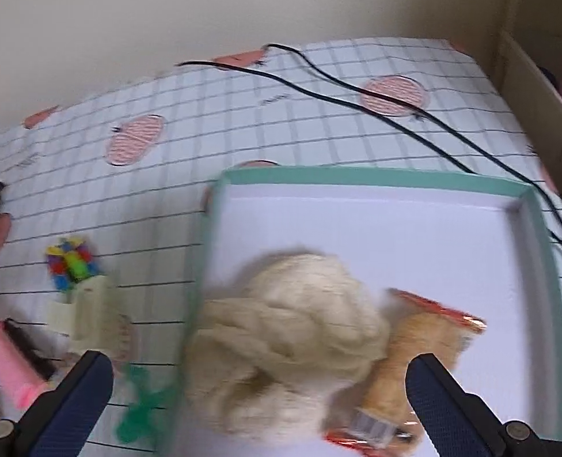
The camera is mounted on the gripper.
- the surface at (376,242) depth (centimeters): 23.5
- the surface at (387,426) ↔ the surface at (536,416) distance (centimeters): 11.2
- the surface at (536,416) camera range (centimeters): 15.6
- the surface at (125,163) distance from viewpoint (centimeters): 31.5
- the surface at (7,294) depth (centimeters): 25.5
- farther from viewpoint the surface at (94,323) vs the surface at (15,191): surface at (15,191)
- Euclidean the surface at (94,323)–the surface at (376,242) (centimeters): 19.4
